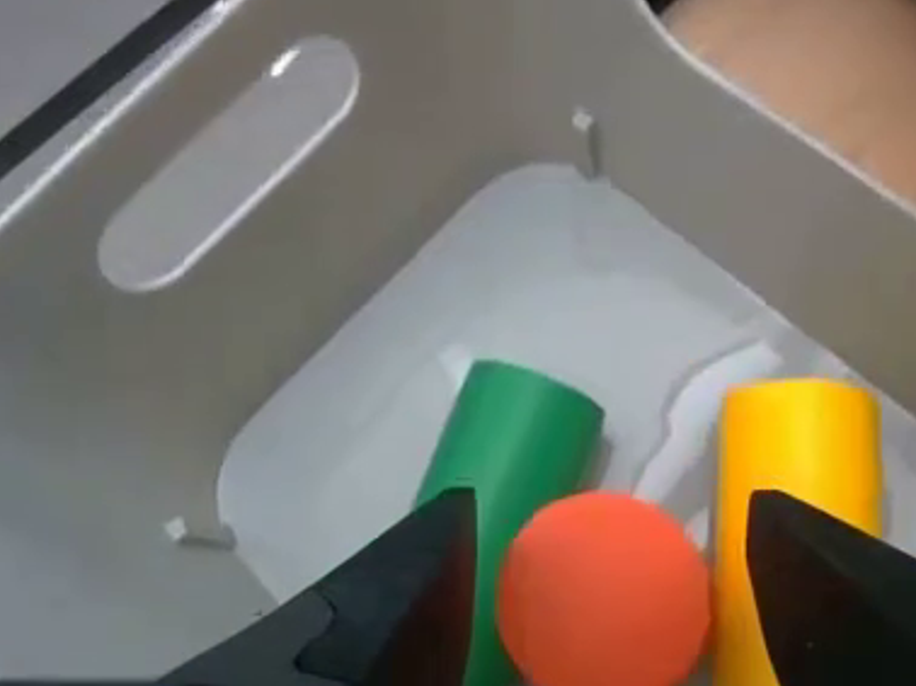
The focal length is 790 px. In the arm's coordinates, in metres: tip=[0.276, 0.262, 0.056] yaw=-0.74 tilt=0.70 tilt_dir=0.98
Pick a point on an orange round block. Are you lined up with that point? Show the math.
Orange round block: at (604, 597)
Going straight down, the gripper lands at: (611, 538)
Error right in the picture ~ -0.001 m
Error up in the picture ~ -0.008 m
Picture right, in the arm's axes = (cos(yaw), sin(yaw)) = (cos(-0.74), sin(-0.74)) = (0.738, -0.674)
Picture up, in the arm's axes = (-sin(yaw), cos(yaw)) = (0.674, 0.738)
Move = error right * picture right + error up * picture up = -0.001 * (0.738, -0.674) + (-0.008) * (0.674, 0.738) = (-0.006, -0.005) m
New position = tip + move = (0.276, 0.262) + (-0.006, -0.005) = (0.270, 0.257) m
Length of the move = sqrt((-0.006)**2 + (-0.005)**2) = 0.008 m
Lined up (within 0.02 m)? 0.008 < 0.02, so yes
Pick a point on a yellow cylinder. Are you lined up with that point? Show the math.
Yellow cylinder: at (803, 444)
Going straight down, the gripper lands at: (611, 538)
Error right in the picture ~ 0.032 m
Error up in the picture ~ 0.020 m
Picture right, in the arm's axes = (cos(yaw), sin(yaw)) = (cos(-0.74), sin(-0.74)) = (0.738, -0.674)
Picture up, in the arm's axes = (-sin(yaw), cos(yaw)) = (0.674, 0.738)
Move = error right * picture right + error up * picture up = 0.032 * (0.738, -0.674) + 0.020 * (0.674, 0.738) = (0.037, -0.007) m
New position = tip + move = (0.276, 0.262) + (0.037, -0.007) = (0.313, 0.255) m
Length of the move = sqrt(0.037**2 + (-0.007)**2) = 0.038 m
Lined up (within 0.02 m)? 0.038 >= 0.02, so no
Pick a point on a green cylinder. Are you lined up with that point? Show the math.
Green cylinder: at (514, 476)
Going straight down, the gripper lands at: (611, 538)
Error right in the picture ~ -0.018 m
Error up in the picture ~ 0.017 m
Picture right, in the arm's axes = (cos(yaw), sin(yaw)) = (cos(-0.74), sin(-0.74)) = (0.738, -0.674)
Picture up, in the arm's axes = (-sin(yaw), cos(yaw)) = (0.674, 0.738)
Move = error right * picture right + error up * picture up = -0.018 * (0.738, -0.674) + 0.017 * (0.674, 0.738) = (-0.002, 0.025) m
New position = tip + move = (0.276, 0.262) + (-0.002, 0.025) = (0.274, 0.287) m
Length of the move = sqrt((-0.002)**2 + 0.025**2) = 0.025 m
Lined up (within 0.02 m)? 0.025 >= 0.02, so no
